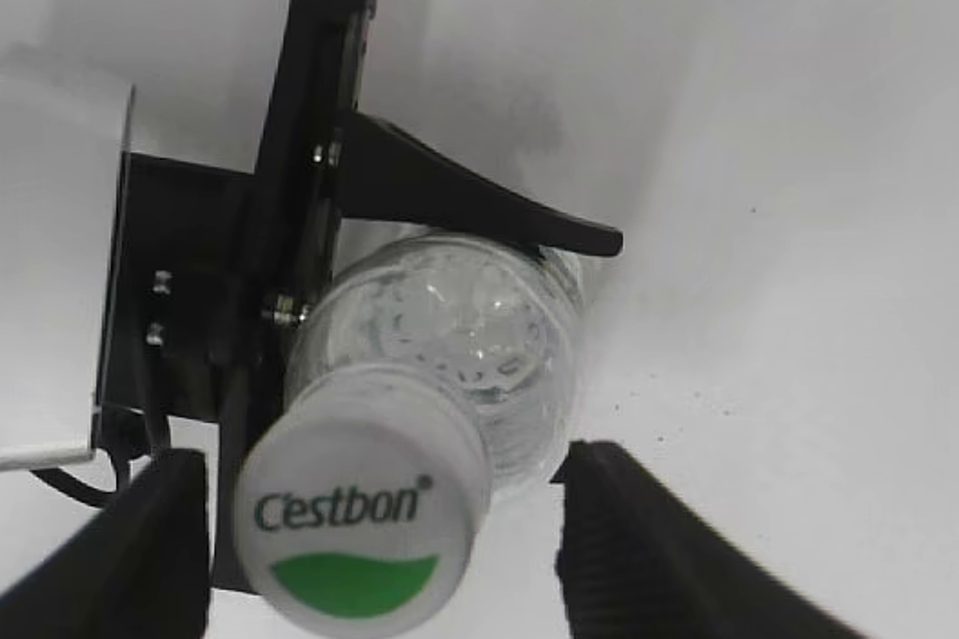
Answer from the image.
Seen from the gripper's frame, the fingertips reach the white cap located at (362, 498) by moving 0cm to the left, 3cm up and 3cm back.
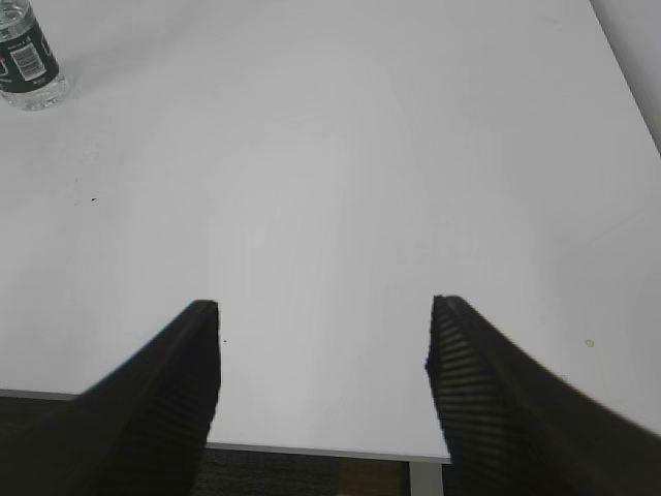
Seen from the gripper's frame, the fingertips reach the bottle located at (33, 85) by moving 24cm to the left, 1cm up and 34cm forward.
